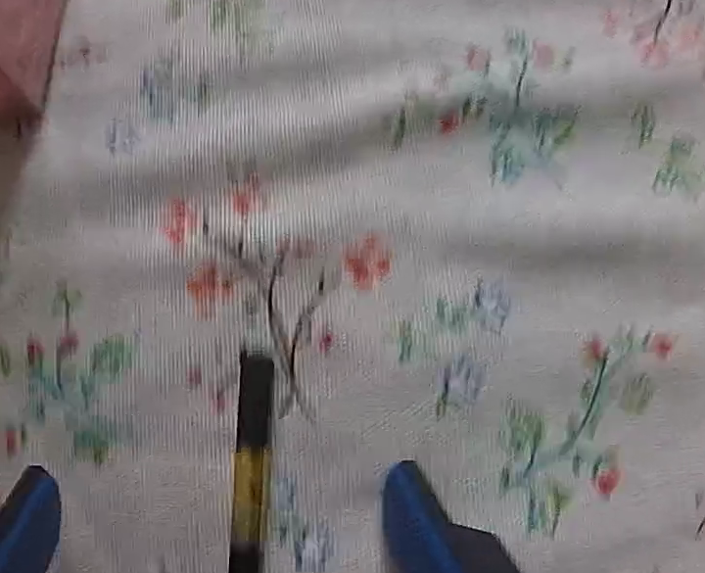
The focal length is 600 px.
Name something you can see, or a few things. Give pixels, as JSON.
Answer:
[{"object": "yellow band", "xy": [250, 494]}]

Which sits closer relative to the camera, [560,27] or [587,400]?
[587,400]

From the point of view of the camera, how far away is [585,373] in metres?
0.12

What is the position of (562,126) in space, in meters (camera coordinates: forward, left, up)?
(0.140, -0.053, 0.039)

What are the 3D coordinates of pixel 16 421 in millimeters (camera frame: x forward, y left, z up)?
(119, 75, -31)

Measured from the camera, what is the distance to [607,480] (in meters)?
0.12

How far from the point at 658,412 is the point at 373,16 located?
0.12 metres

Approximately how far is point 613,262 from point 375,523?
3.06 inches

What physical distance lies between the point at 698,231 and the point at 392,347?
84mm

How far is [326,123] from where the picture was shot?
0.14m

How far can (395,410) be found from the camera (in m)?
0.12

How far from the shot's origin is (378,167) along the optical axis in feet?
0.45

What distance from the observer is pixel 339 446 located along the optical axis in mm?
119

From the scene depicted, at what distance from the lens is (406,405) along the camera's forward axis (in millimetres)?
122

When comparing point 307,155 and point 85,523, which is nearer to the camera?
point 85,523

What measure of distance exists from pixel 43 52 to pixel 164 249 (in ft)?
0.23

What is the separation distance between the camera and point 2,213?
0.13 metres

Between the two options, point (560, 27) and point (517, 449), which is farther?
point (560, 27)
